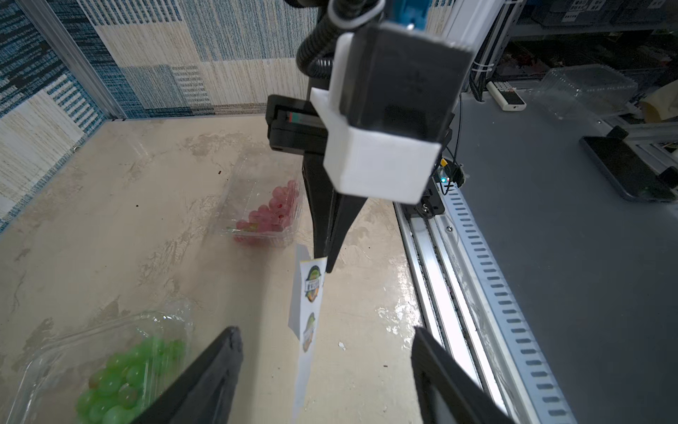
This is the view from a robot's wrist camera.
which of the point at (370,181) and the point at (106,317) does the camera see from farther away
The point at (106,317).

So which is further, the point at (479,248) or the point at (89,161)?
The point at (89,161).

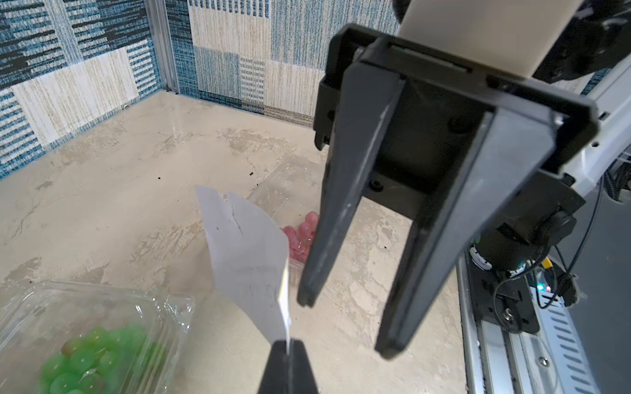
which of the point at (146,162) and the point at (200,108) does the camera see from farther away
The point at (200,108).

So which is further, the point at (286,174) or the point at (162,100)?
The point at (162,100).

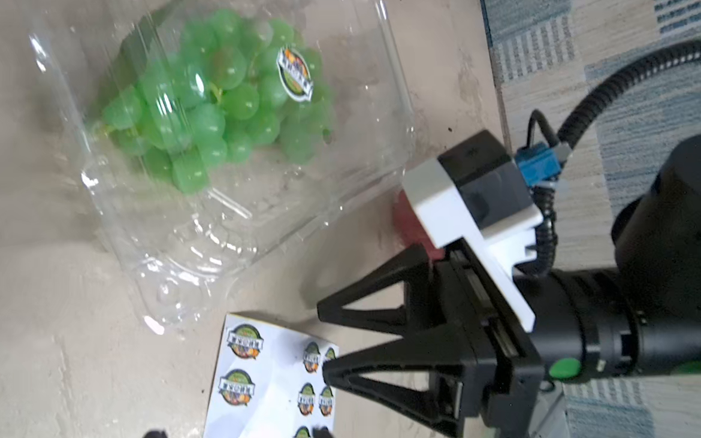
which of the point at (694,295) and the point at (293,282) does the camera see from farther away
The point at (293,282).

So which is further, the point at (356,437) or the point at (458,275)?
The point at (356,437).

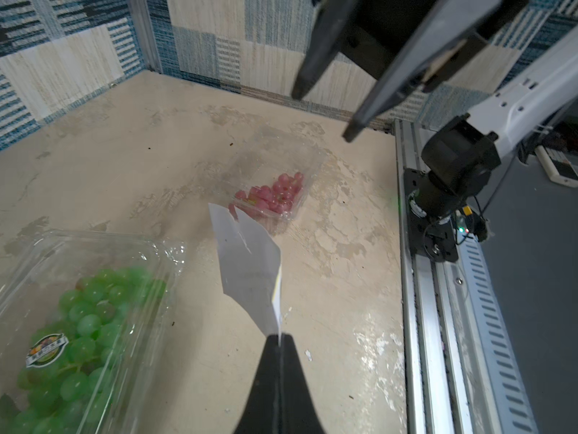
So which is further, the point at (158,95) or the point at (234,174)?
The point at (158,95).

